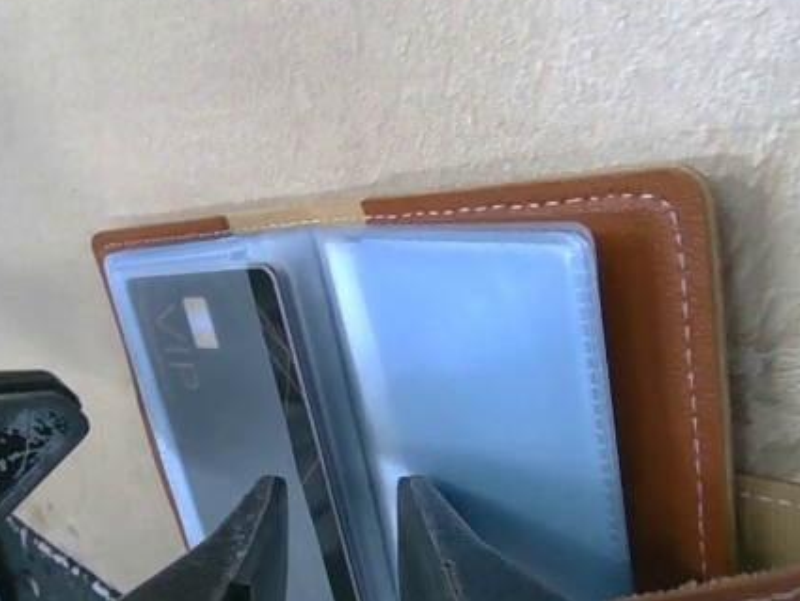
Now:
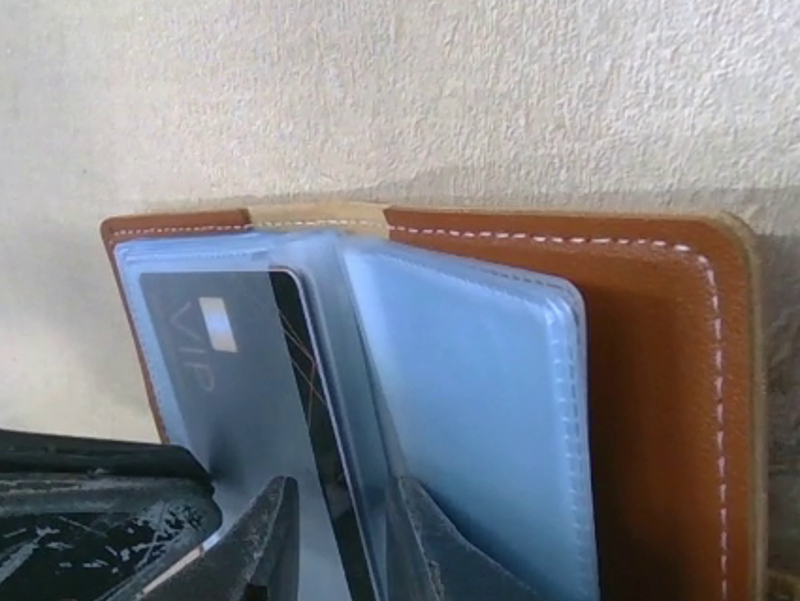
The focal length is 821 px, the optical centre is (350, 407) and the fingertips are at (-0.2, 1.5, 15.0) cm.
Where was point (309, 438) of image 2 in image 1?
[286, 426]
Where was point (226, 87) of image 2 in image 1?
[207, 104]
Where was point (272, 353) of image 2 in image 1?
[250, 347]
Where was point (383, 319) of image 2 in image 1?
[365, 301]
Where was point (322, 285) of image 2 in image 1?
[299, 278]
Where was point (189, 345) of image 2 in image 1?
[173, 345]
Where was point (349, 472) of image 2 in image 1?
[326, 453]
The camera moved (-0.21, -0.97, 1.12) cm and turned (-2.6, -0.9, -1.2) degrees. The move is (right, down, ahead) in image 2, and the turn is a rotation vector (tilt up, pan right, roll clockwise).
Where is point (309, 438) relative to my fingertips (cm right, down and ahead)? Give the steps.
Same point in image 1: (286, 426)
Lens distortion: small
With the camera's turn undone = (286, 426) rotated by (2.6, 0.9, 1.2) degrees = (299, 388)
Disparity in y = 388 - 438 = -50 px
Pixels from centre = 388 - 407 = -19 px
Depth = (focal length * move down - pixels from centre * move ahead) / disparity = (821 * (-0.97) - (-19) * 1.12) / (-50) = (-796.37 - (-21.28)) / (-50) = -775.09 / (-50) = 15.5 cm
Right of the camera = (x - centre x) * depth / focal length = (309 - 350) * 15.5 / 821 = -0.8 cm
Down from the camera = (y - centre y) * depth / focal length = (438 - 407) * 15.5 / 821 = 0.6 cm
From the fingertips = (right, down, depth) - fingertips = (-0.8, 0.6, 15.5) - (-0.2, 1.5, 15.0) = (-0.6, -0.9, 0.5) cm
Is that point where the fingertips would close? maybe
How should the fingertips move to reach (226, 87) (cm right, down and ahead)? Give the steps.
Same point in image 1: (207, 104)
Lens distortion: small
With the camera's turn undone = (207, 104) rotated by (2.6, 0.9, 1.2) degrees = (225, 59)
Disparity in y = 59 - 87 = -28 px
Pixels from centre = 59 - 407 = -348 px
Depth = (focal length * move down - pixels from centre * move ahead) / disparity = (821 * (-0.97) - (-348) * 1.12) / (-28) = (-796.37 - (-389.76)) / (-28) = -406.61 / (-28) = 14.5 cm
Right of the camera = (x - centre x) * depth / focal length = (226 - 350) * 14.5 / 821 = -2.2 cm
Down from the camera = (y - centre y) * depth / focal length = (87 - 407) * 14.5 / 821 = -5.7 cm
From the fingertips = (right, down, depth) - fingertips = (-2.2, -5.7, 14.5) - (-0.2, 1.5, 15.0) = (-2.0, -7.2, -0.5) cm
Is that point where the fingertips would close? no
